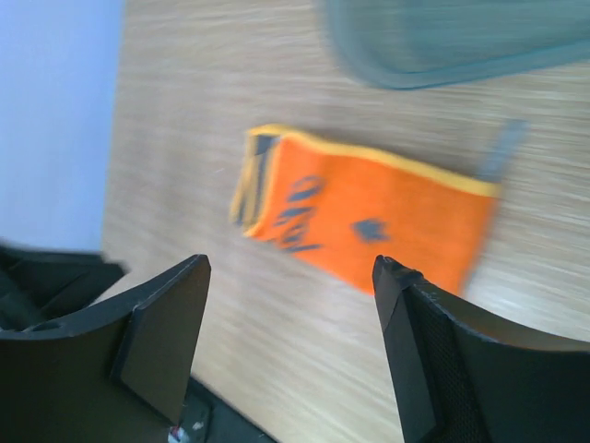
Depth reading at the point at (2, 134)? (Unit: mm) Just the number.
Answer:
547
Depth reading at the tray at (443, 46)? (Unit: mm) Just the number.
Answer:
302
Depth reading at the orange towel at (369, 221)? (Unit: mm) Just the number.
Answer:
345
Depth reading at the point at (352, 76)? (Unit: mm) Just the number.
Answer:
354
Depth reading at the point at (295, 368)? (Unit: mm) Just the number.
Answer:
411
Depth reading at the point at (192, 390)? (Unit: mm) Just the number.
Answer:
513
